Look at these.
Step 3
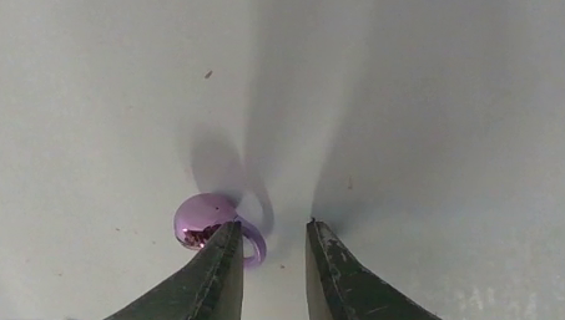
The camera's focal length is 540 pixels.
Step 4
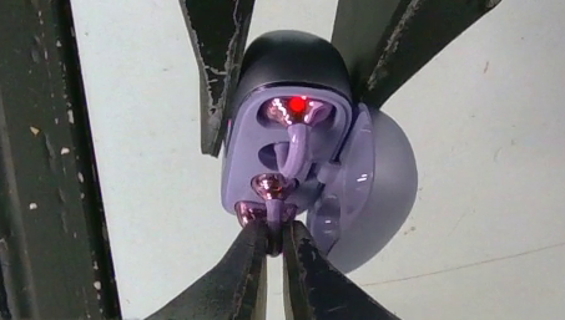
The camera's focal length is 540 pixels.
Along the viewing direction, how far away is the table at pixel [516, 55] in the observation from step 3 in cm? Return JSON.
{"result_cm": 10.6}
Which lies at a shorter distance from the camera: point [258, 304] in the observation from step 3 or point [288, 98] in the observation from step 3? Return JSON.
{"result": "point [288, 98] in the observation from step 3"}
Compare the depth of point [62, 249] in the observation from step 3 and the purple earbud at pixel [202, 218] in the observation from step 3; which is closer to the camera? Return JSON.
{"result": "purple earbud at pixel [202, 218] in the observation from step 3"}
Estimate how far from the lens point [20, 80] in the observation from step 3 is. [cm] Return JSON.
{"result_cm": 17.7}
